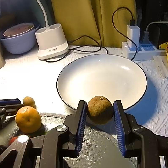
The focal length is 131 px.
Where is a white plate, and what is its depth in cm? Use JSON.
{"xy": [67, 77], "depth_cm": 27.9}
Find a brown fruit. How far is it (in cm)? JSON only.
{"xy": [100, 109], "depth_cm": 10.7}
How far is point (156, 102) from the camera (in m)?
0.232
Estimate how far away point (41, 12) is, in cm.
35.8
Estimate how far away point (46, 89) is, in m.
0.274
